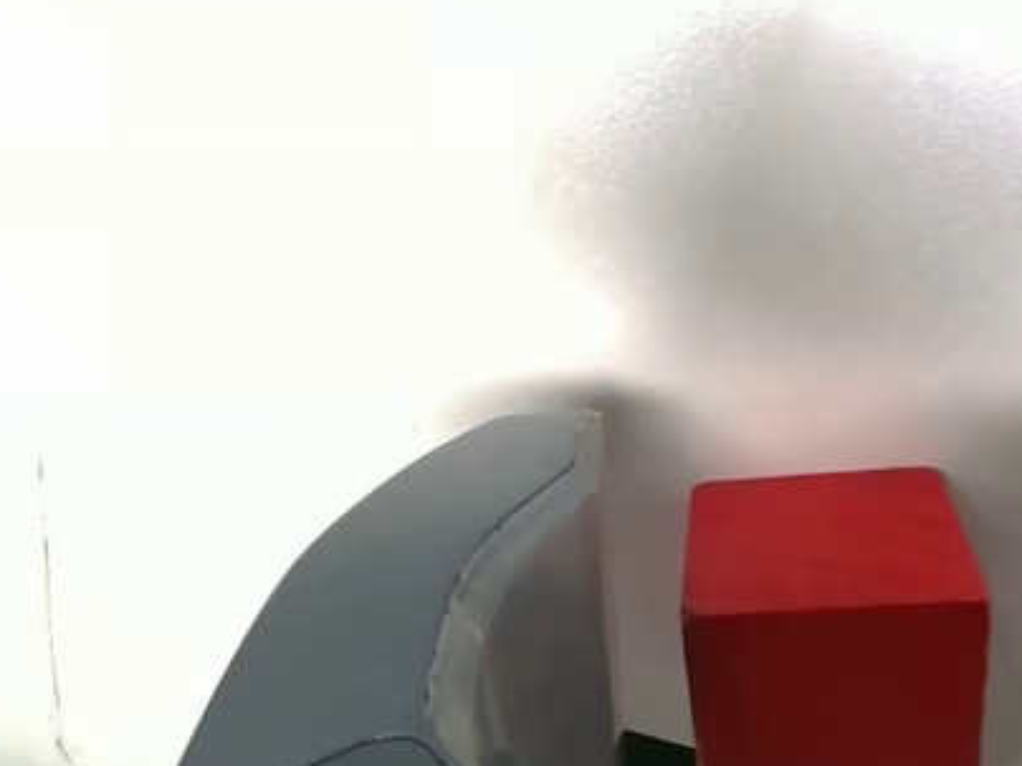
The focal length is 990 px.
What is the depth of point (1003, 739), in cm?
18.3
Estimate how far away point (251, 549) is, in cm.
18.4
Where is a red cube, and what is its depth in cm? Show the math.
Pixel: (836, 668)
Edges: (684, 649), (987, 649)
Size in pixels = 987 - 684 = 303 px
Physical size ≈ 3.8 cm
Depth = focal length × physical size / size in pixels = 990 × 3.8 / 303 = 12.4 cm
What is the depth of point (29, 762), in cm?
21.9
